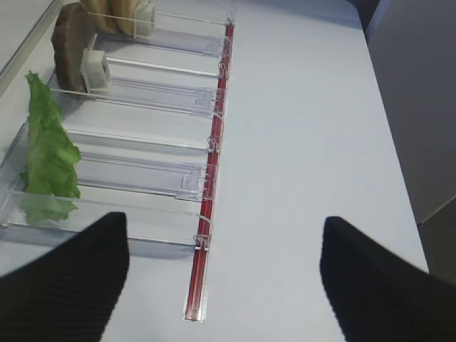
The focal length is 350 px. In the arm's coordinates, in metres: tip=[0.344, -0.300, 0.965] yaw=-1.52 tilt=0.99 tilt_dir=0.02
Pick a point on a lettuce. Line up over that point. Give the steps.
Lettuce: at (53, 156)
Spot straight below the gripper: (216, 325)
Error right in the image ~ -0.121 m
Error up in the image ~ 0.096 m
Image right, in the arm's axes = (cos(yaw), sin(yaw)) = (cos(-1.52), sin(-1.52)) = (0.051, -0.999)
Image up, in the arm's axes = (-sin(yaw), cos(yaw)) = (0.999, 0.051)
Move = error right * image right + error up * image up = -0.121 * (0.051, -0.999) + 0.096 * (0.999, 0.051) = (0.090, 0.126) m
Target = tip + move = (0.344, -0.300) + (0.090, 0.126) = (0.434, -0.174) m
Distance to move = sqrt(0.090**2 + 0.126**2) = 0.155 m
Already lined up (within 0.02 m)? 0.155 >= 0.02, so no
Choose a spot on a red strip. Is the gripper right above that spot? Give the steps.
Red strip: at (200, 259)
Spot straight below the gripper: (216, 325)
Error right in the image ~ -0.014 m
Error up in the image ~ 0.050 m
Image right, in the arm's axes = (cos(yaw), sin(yaw)) = (cos(-1.52), sin(-1.52)) = (0.051, -0.999)
Image up, in the arm's axes = (-sin(yaw), cos(yaw)) = (0.999, 0.051)
Move = error right * image right + error up * image up = -0.014 * (0.051, -0.999) + 0.050 * (0.999, 0.051) = (0.049, 0.017) m
Target = tip + move = (0.344, -0.300) + (0.049, 0.017) = (0.393, -0.283) m
Distance to move = sqrt(0.049**2 + 0.017**2) = 0.052 m
Lined up (within 0.02 m)? 0.052 >= 0.02, so no
